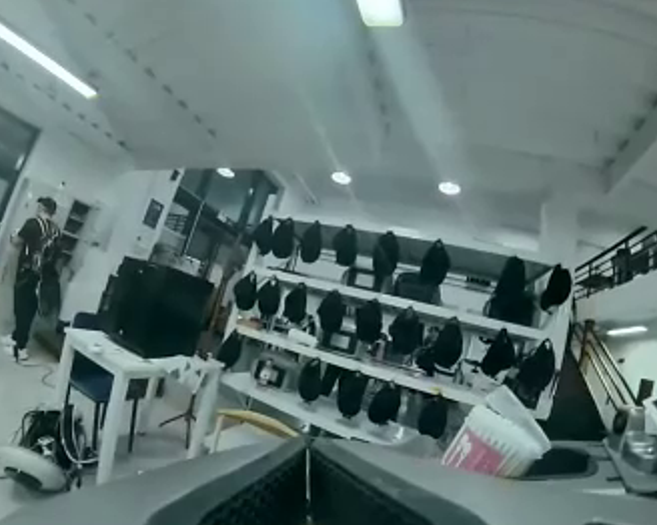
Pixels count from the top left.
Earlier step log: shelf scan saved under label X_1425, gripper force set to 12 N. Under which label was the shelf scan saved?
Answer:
The shelf scan was saved under the label X_1425.
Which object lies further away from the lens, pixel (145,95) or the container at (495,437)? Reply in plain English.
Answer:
Of pixel (145,95) and the container at (495,437), the one with the larger depth is pixel (145,95).
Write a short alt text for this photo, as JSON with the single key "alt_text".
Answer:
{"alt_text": "A tilted view of a bright indoor workspace with dark bag-like items hanging along white shelves, a white table and a person standing at the left."}
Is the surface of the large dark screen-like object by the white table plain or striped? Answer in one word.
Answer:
Plain
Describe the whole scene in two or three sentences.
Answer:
The camera looks at a slant across an indoor workspace with white walls and ceiling lights. Rows of dark, bag-like items hang along white shelves in the middle, with a white table and a big dark panel to their left. A person in dark clothes stands at the far left, and a staircase with railings is on the right.
